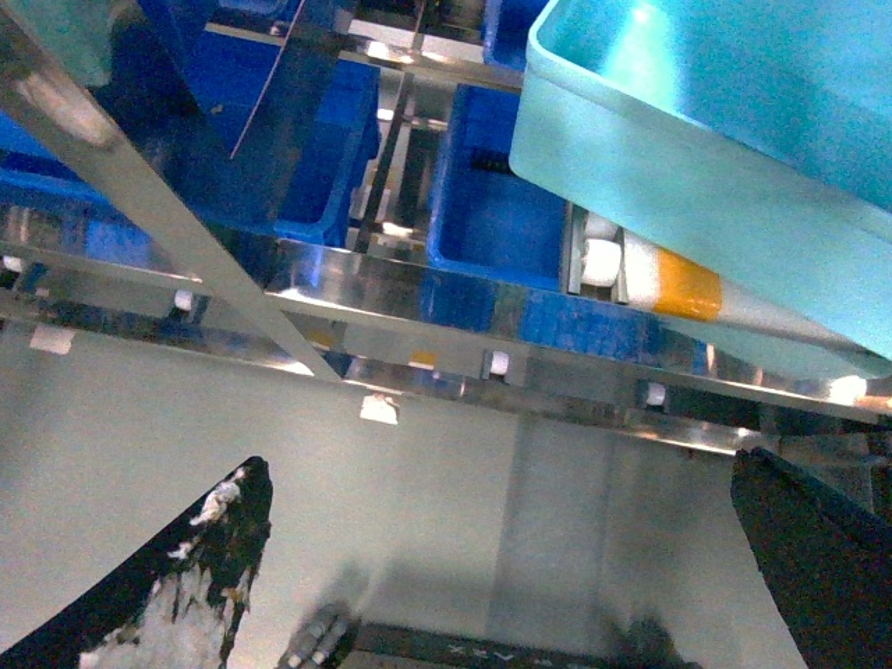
**Where's the bin at (x=725, y=154) relative to the claw, left or right?**
right

**How far should I advance the hand so its fingertips are level with the bin at (x=725, y=154)? Report lengths in metres. Number only.**
0.198

